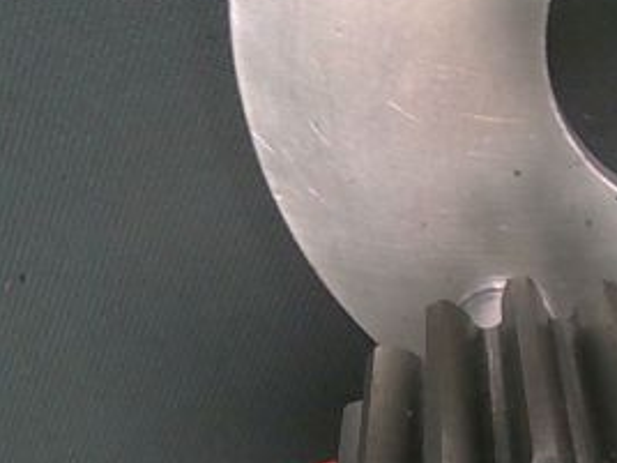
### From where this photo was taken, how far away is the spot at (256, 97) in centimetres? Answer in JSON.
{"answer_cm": 12.8}

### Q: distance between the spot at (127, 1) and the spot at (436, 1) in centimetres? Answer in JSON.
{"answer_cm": 4.6}

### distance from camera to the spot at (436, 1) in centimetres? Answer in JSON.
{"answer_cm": 11.6}

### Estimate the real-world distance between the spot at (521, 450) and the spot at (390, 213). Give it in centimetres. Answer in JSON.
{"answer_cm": 6.1}

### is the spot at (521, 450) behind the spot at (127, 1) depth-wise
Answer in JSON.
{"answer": false}

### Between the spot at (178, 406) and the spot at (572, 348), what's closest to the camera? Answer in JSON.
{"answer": "spot at (572, 348)"}

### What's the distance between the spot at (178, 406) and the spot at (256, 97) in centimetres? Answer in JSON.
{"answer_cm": 6.0}

